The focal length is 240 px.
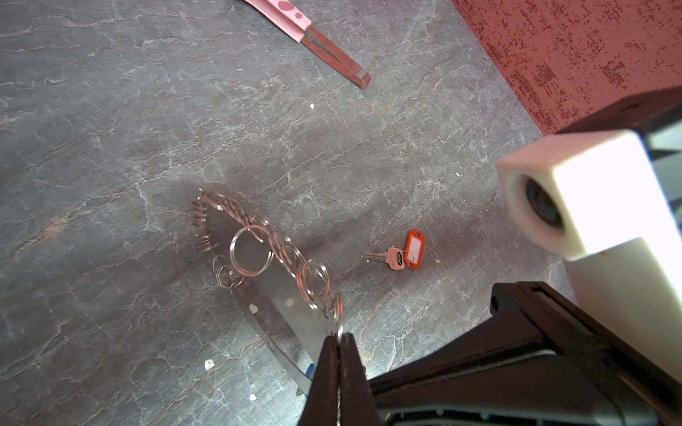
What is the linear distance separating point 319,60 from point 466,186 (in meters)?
0.279

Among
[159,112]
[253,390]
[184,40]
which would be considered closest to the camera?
[253,390]

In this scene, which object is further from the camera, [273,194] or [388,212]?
[388,212]

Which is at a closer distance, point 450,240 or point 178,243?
point 178,243

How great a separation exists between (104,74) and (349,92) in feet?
0.915

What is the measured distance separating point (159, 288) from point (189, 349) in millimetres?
54

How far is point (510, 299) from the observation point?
0.121m

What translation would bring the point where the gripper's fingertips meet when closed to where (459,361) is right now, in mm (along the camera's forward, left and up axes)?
(5, -51, -7)

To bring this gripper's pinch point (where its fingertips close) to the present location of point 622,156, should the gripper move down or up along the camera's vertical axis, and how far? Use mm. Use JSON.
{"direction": "up", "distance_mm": 63}

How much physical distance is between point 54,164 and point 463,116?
521 mm

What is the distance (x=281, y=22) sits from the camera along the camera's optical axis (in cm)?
33.6

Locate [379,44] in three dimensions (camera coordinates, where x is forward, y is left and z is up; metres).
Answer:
(0.411, -0.071, 0.268)

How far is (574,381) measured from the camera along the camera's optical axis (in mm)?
79

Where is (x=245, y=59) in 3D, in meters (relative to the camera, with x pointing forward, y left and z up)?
(0.311, 0.120, 0.184)

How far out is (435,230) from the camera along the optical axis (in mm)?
313

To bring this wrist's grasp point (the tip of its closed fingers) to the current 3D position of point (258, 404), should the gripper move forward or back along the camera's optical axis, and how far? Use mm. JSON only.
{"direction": "forward", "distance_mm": 102}

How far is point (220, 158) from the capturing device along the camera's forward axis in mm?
256

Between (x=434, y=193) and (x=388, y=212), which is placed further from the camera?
(x=434, y=193)

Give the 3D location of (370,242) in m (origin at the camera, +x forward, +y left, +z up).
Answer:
(0.278, -0.037, -0.034)

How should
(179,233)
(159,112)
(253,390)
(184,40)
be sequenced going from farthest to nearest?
(184,40), (159,112), (179,233), (253,390)

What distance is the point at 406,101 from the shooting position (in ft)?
1.255

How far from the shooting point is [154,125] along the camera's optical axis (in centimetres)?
24.6

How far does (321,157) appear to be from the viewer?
0.973 ft

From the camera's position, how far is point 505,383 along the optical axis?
0.279 feet

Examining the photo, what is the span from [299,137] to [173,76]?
0.152 meters

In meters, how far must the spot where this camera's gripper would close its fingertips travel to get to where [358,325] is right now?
0.159

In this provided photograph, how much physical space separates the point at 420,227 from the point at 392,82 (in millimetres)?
230
